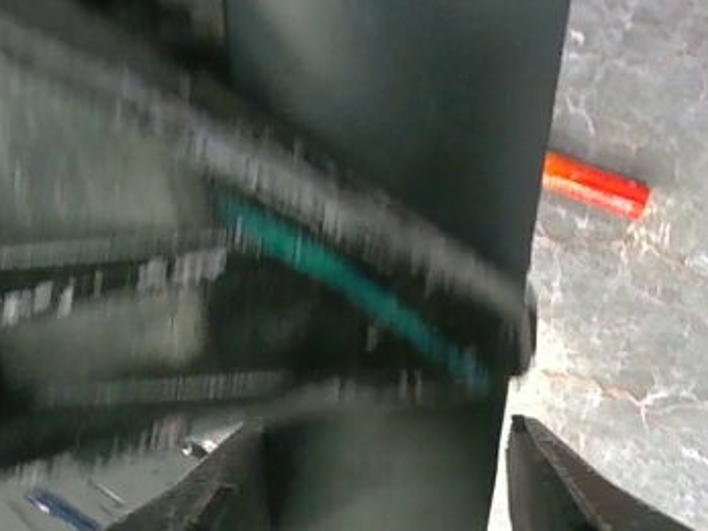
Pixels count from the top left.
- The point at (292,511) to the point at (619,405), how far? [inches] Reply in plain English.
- The distance of the point at (292,511) from the point at (619,405) is about 6.6in.
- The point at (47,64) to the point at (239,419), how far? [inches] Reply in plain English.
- The distance of the point at (47,64) from the point at (239,419) is about 1.9in.
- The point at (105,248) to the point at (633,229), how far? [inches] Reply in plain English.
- The distance of the point at (105,248) from the point at (633,229) is about 7.7in.
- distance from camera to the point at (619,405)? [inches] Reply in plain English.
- The camera sees the point at (619,405) at a depth of 10.4in.
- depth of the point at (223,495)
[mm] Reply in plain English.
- The range from the camera to the point at (223,495) is 103mm.
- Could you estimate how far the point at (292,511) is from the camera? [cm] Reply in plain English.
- Along the camera's viewing axis, the point at (292,511) is 13.1cm out.
